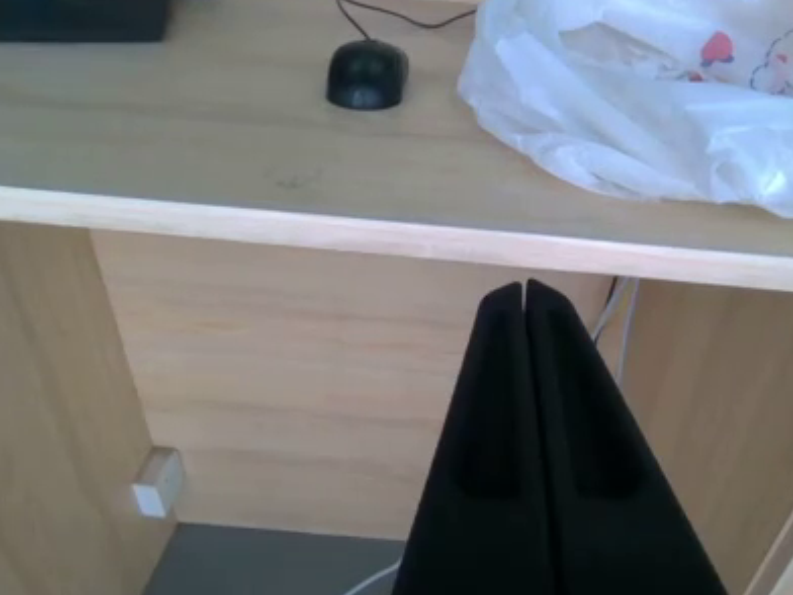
[INFO] the black mouse aperture needed (millimeters): 49
